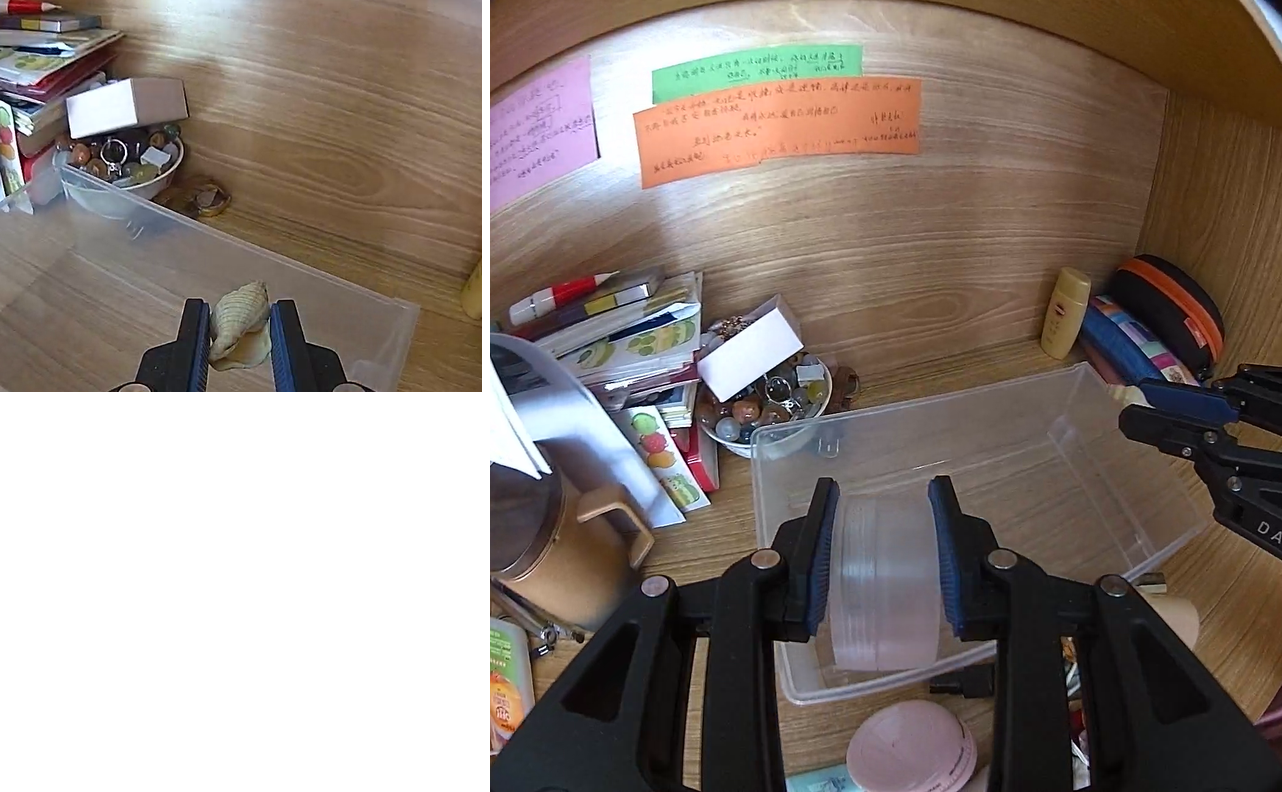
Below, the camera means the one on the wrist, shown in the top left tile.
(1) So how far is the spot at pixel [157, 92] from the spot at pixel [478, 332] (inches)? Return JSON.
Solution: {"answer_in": 12.4}
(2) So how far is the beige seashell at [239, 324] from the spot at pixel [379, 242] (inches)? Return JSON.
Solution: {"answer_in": 10.4}
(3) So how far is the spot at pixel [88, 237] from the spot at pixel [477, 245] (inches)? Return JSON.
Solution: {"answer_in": 12.6}
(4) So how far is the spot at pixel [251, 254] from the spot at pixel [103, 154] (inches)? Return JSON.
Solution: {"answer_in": 6.0}
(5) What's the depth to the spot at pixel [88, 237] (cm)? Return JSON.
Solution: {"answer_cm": 32.5}
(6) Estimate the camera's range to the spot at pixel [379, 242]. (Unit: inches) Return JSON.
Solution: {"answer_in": 13.7}
